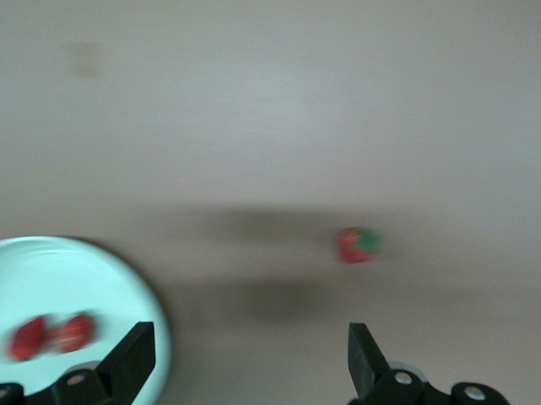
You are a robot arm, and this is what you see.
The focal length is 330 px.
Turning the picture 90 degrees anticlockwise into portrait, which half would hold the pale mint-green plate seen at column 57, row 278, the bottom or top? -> bottom
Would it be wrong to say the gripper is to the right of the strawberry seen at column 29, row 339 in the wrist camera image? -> no
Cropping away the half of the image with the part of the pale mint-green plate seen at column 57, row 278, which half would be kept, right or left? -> right
